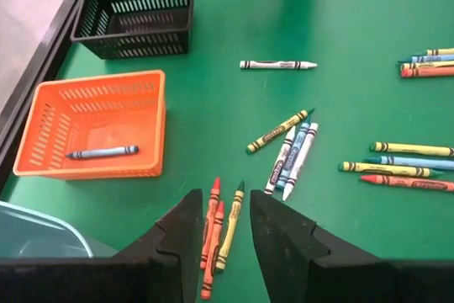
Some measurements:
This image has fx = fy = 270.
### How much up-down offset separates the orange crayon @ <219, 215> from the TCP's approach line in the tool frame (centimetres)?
down by 9.6

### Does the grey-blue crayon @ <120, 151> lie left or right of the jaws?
left

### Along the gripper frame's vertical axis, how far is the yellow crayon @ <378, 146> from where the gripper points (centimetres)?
down by 3.2

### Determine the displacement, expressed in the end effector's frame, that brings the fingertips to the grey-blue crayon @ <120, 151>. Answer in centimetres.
left by 10.6, then down by 4.9, then forward by 20.2

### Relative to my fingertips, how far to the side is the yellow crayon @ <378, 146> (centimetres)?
right by 17.0

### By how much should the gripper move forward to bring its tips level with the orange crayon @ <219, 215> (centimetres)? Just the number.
14.1

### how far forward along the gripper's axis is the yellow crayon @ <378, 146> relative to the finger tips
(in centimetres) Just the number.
16.7

